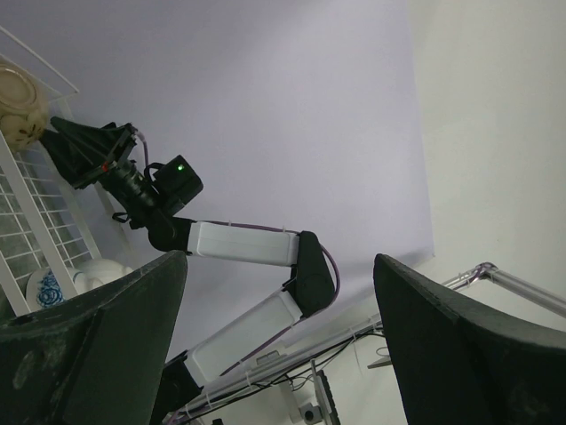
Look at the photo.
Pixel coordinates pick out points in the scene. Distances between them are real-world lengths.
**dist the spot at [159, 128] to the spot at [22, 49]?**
About 0.264 m apart.

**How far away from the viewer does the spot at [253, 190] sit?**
It's about 0.811 m away.

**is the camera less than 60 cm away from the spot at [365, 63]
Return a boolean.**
False

